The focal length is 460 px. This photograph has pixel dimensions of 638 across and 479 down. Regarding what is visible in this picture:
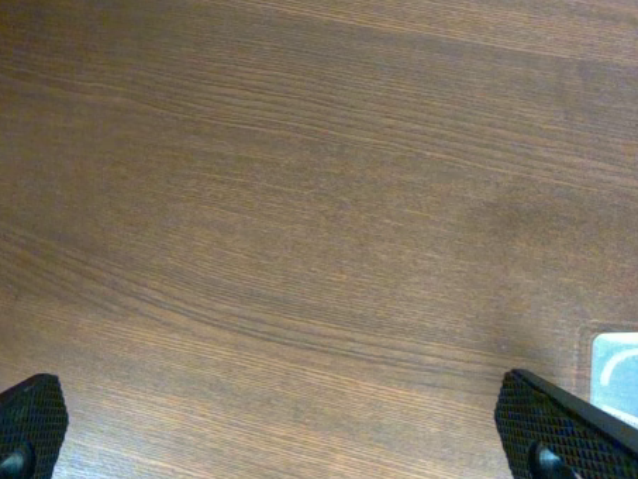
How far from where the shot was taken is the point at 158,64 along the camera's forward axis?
384 millimetres

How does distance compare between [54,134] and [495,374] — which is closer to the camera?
[495,374]

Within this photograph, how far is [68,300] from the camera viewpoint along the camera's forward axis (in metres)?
0.354

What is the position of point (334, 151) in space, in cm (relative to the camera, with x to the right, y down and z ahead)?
(1.2, -7.1, 37.0)

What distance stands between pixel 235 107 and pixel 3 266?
0.234 m

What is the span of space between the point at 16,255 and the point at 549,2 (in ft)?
1.607

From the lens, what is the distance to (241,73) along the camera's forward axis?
38.2 centimetres

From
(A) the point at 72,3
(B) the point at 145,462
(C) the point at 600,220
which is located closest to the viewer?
(B) the point at 145,462

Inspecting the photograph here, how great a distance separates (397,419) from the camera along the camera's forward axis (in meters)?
0.339

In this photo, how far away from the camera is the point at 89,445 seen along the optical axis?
33.7 cm

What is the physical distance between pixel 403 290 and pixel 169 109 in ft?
0.797

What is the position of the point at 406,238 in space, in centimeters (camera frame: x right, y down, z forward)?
(6.6, -0.1, 35.9)

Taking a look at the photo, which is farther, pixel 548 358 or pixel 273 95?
pixel 273 95

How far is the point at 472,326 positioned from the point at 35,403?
317mm

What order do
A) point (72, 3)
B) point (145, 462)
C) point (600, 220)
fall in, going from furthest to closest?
1. point (72, 3)
2. point (600, 220)
3. point (145, 462)

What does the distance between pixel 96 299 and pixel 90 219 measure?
2.61 inches

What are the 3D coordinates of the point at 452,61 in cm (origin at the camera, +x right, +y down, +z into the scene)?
(10.9, -14.6, 38.1)

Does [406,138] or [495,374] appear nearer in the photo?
[495,374]

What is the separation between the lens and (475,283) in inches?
13.92

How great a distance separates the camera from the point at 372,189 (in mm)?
365

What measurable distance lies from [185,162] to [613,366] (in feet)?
1.175

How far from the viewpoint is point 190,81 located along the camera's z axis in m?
0.381

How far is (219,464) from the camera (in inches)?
13.19
